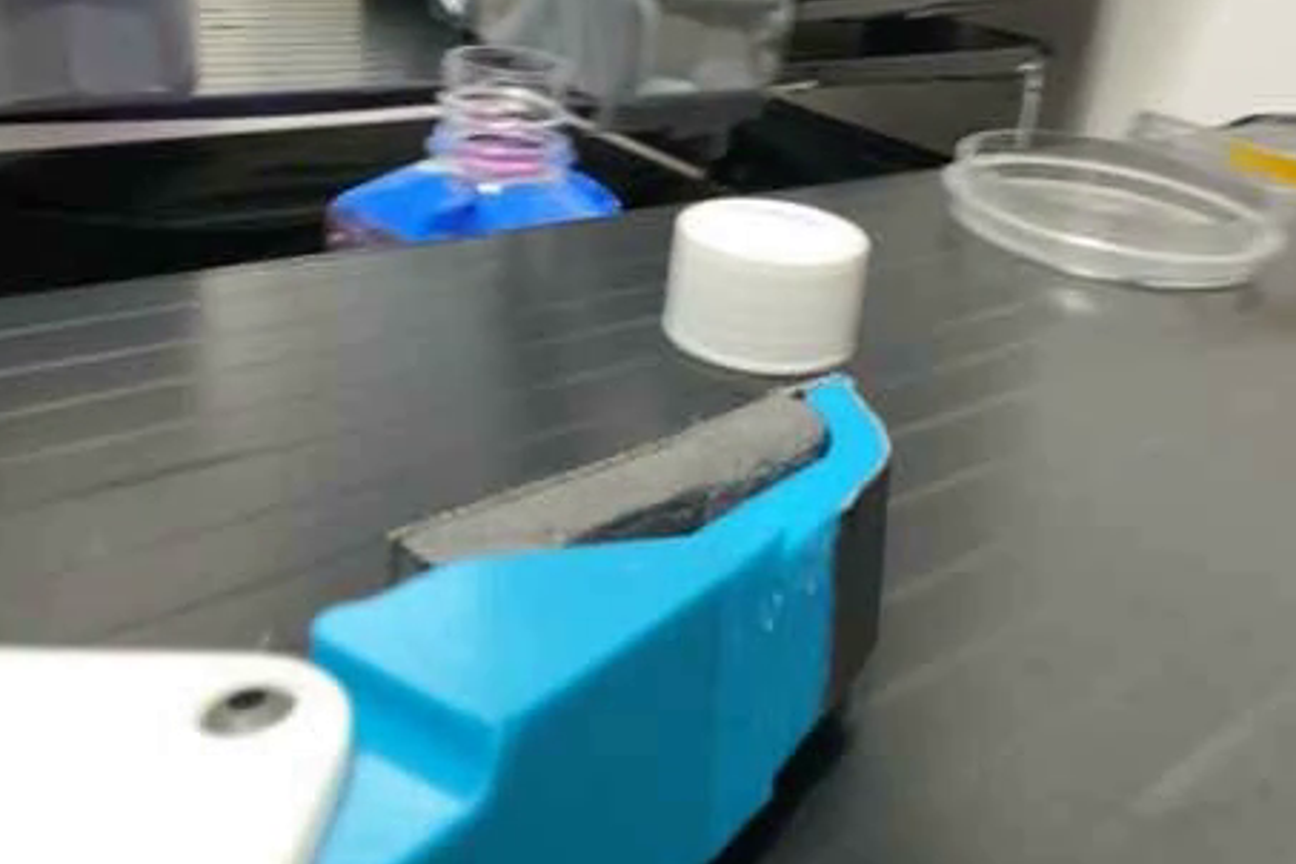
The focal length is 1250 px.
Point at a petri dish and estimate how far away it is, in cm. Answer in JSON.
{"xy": [1088, 207], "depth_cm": 40.0}
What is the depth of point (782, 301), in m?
0.250
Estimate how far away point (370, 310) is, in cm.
26.3
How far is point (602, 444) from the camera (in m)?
0.221
